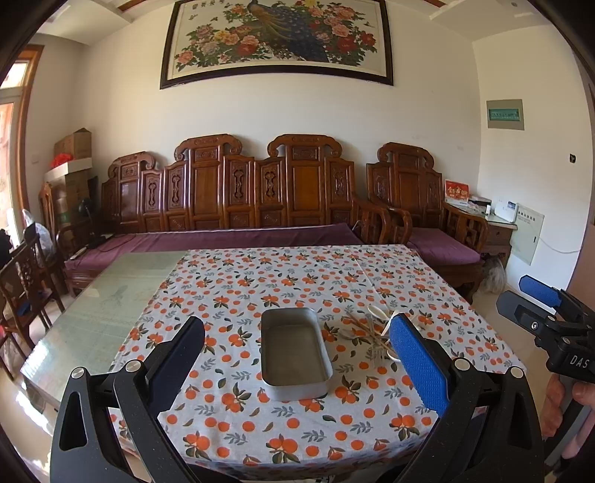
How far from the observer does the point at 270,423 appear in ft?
0.980

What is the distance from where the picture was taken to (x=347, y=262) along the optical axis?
2.761 feet

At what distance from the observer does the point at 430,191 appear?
157.3 centimetres

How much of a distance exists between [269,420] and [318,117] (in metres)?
1.684

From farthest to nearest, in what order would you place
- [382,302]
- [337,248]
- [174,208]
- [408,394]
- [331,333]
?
[174,208] > [337,248] > [382,302] > [331,333] > [408,394]

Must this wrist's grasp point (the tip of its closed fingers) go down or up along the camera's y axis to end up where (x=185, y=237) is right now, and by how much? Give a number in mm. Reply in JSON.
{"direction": "up", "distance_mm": 137}

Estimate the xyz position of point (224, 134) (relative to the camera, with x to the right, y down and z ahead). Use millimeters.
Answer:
(-508, -834, 1397)

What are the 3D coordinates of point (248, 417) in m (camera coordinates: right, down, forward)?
(-0.083, 0.278, 0.307)

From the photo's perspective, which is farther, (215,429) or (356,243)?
(356,243)

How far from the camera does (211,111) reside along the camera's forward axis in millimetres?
1344

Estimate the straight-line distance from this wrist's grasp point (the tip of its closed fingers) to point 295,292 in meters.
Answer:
0.539

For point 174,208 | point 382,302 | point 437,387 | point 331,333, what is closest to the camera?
point 437,387

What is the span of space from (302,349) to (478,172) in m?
2.321

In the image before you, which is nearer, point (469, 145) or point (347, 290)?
point (347, 290)

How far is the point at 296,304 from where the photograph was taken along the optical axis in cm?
61.0

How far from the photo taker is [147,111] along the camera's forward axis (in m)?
1.258

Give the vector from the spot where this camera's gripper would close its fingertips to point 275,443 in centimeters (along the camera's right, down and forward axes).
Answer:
(-3.3, 26.3, 13.3)

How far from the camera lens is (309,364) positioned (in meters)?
0.421

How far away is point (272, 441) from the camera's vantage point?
26.7cm

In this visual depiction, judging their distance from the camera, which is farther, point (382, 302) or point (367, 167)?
point (367, 167)

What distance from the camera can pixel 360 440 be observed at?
26.4 centimetres

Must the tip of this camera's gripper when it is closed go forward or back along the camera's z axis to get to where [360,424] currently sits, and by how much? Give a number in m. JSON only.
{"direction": "forward", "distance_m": 0.161}

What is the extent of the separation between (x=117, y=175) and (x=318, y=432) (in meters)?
2.094

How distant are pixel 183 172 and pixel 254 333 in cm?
142.2

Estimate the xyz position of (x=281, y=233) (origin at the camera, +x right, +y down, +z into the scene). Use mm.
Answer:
(-100, -124, 1434)

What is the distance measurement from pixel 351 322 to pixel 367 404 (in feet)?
0.760

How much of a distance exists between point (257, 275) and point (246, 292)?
105mm
